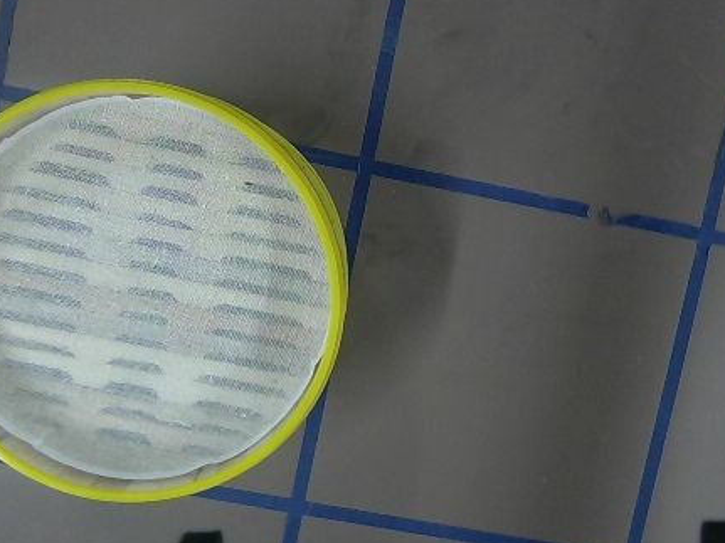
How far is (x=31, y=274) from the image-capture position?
1.458 ft

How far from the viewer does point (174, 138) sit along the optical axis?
0.431 meters

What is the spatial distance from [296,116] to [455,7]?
12.6cm

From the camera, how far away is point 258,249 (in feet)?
1.461

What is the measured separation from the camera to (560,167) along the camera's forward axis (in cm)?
51.5

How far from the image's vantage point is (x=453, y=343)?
1.737 ft

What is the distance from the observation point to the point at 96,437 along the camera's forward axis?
45.2 centimetres

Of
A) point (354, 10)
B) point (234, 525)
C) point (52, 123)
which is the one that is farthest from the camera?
point (234, 525)

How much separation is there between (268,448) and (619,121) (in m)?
0.309

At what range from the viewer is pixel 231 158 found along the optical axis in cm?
43.2

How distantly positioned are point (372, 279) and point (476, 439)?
13.3 cm

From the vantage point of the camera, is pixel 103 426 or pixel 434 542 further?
pixel 434 542

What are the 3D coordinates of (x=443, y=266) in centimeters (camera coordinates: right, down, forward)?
(5.5, -0.3, 52.4)

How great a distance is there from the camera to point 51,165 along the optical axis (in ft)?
1.427

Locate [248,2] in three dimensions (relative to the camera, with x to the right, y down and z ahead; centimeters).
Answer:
(-7.4, -17.5, 50.5)

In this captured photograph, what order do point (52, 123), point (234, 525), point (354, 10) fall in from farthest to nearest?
1. point (234, 525)
2. point (354, 10)
3. point (52, 123)

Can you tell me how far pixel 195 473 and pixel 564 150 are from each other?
0.308 m

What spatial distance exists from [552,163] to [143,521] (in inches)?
14.58

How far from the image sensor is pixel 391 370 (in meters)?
0.532

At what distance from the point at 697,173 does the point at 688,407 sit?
6.39 inches

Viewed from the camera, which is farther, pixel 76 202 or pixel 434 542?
pixel 434 542

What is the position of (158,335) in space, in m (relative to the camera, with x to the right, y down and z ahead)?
(-0.117, 0.037, 0.456)
